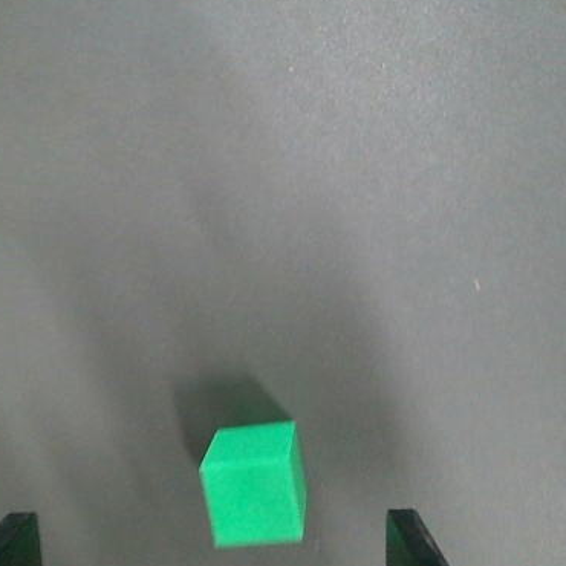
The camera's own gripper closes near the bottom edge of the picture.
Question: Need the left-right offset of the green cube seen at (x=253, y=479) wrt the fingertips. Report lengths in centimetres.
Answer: right: 1.0 cm

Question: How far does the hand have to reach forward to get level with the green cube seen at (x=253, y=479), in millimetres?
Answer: 56 mm

